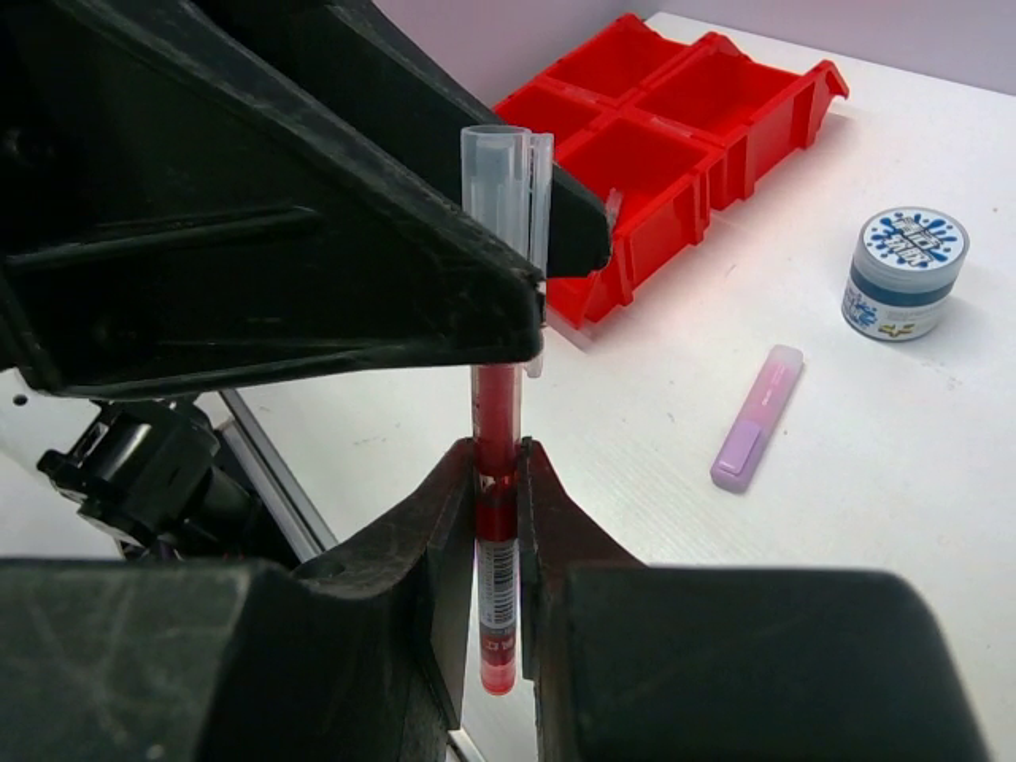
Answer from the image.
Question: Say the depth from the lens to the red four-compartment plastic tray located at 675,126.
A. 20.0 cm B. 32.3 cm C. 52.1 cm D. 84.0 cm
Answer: C.

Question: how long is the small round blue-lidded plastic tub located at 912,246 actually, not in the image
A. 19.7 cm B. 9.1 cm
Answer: B.

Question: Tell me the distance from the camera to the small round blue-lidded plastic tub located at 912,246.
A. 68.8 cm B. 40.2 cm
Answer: B.

